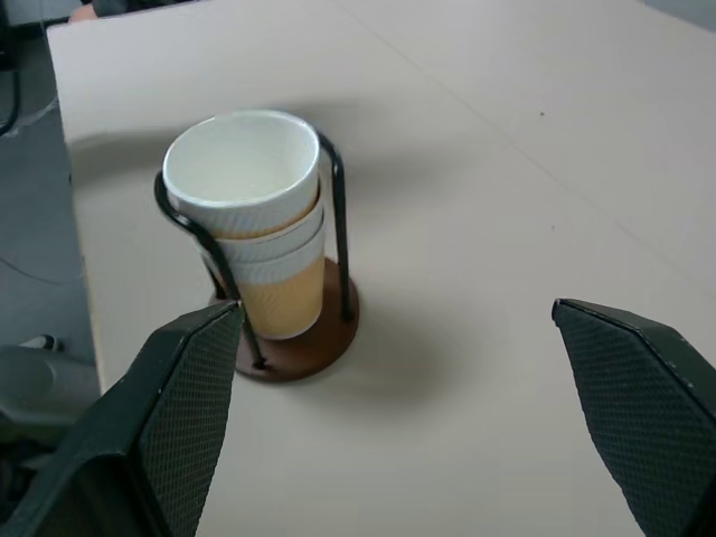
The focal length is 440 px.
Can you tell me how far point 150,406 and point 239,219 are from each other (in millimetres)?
134

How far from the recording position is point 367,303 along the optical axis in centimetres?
30.8

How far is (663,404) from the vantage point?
2.66 inches

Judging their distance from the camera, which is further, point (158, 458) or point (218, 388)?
point (218, 388)

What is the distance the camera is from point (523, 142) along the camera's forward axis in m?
0.42

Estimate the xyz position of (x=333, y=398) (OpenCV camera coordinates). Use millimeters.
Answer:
(-11, 79, 268)

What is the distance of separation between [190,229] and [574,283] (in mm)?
268

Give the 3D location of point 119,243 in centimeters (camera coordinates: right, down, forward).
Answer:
(-18.6, -2.0, 35.1)

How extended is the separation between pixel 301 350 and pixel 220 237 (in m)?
0.11

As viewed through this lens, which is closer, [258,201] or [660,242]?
[258,201]

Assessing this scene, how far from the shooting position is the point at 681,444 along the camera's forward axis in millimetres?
64

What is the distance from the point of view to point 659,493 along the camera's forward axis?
6.9 cm

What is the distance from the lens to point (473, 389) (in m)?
0.27

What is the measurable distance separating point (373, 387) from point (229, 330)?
0.630ft

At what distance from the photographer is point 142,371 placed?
67mm

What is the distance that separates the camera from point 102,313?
30.9 centimetres

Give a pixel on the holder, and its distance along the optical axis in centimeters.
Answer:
(294, 348), 28.0 centimeters

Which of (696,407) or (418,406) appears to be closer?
(696,407)
